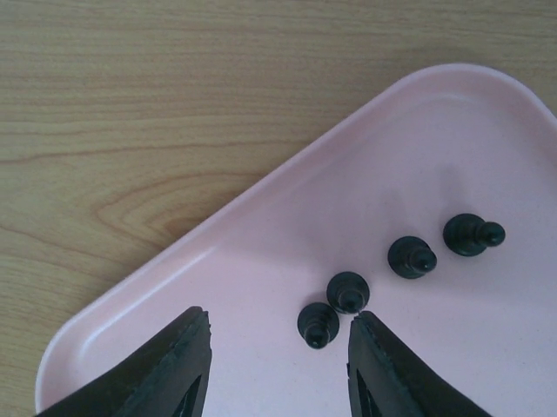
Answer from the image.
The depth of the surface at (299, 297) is 13.2 centimeters.
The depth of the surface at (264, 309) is 13.4 centimeters.
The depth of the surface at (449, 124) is 12.9 centimeters.
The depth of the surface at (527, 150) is 12.3 centimeters.
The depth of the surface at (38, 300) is 15.0 centimeters.
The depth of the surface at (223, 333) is 13.5 centimeters.
